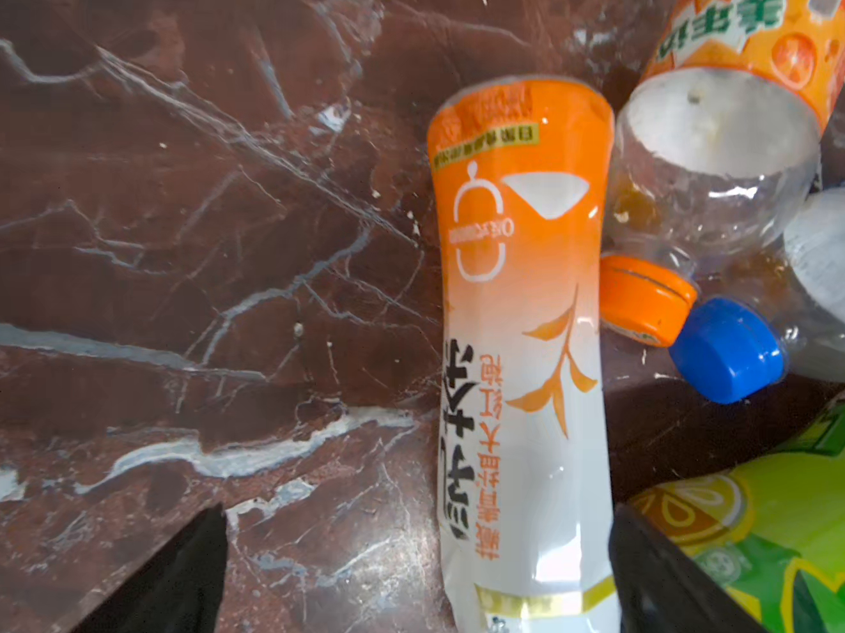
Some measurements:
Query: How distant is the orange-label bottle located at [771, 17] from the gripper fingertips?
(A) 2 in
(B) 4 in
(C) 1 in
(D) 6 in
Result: (D)
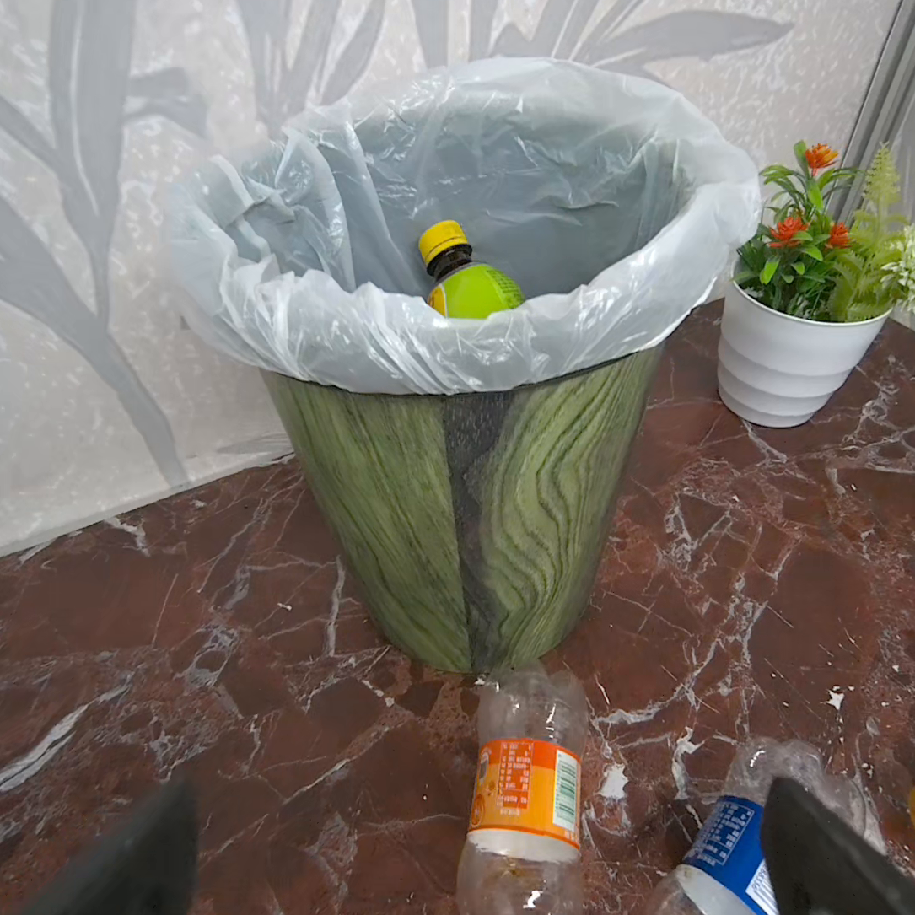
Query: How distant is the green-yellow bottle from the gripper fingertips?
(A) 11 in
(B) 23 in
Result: (A)
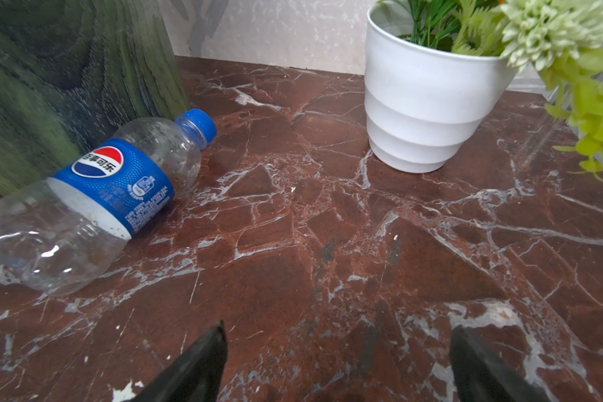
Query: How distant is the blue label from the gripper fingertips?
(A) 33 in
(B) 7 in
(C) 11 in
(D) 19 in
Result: (B)
